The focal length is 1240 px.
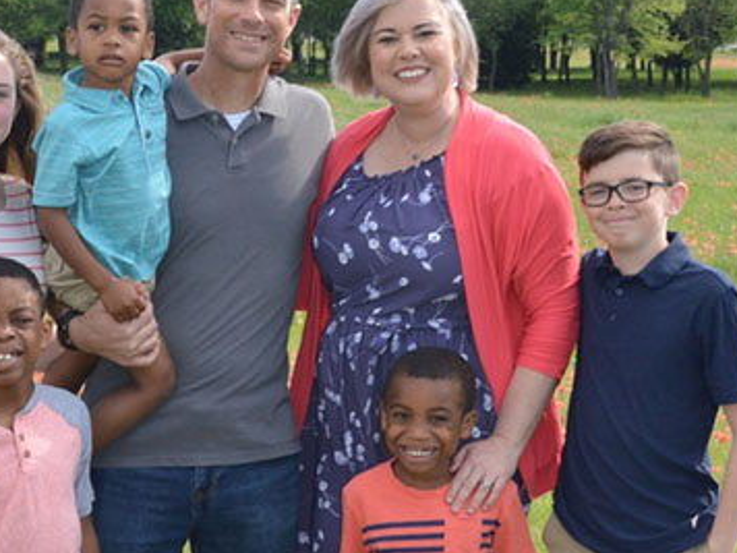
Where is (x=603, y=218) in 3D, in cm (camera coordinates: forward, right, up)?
(383, 72, 18)

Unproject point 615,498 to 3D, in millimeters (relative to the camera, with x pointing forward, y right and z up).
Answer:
(3837, 751, -673)

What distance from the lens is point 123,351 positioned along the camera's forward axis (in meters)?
3.70

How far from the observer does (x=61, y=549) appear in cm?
345

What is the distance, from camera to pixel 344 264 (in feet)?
12.6

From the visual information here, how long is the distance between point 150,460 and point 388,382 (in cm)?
84

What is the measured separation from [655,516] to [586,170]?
1.08 m

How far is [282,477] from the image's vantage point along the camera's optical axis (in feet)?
13.4

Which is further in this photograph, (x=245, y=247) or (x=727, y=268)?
(x=727, y=268)

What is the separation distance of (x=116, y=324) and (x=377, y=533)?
3.29 ft

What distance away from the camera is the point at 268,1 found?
394cm

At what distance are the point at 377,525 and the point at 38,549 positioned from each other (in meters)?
0.99

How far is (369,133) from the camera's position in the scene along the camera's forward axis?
161 inches

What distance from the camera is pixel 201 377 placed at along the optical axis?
3.91 m

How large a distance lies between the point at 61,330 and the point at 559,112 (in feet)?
122

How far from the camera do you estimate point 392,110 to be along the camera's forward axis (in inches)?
161

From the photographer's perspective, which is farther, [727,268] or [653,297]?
[727,268]

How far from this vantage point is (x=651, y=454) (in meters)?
3.80

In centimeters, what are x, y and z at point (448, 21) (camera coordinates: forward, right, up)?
(387, 25, 80)

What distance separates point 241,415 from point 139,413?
0.33 meters
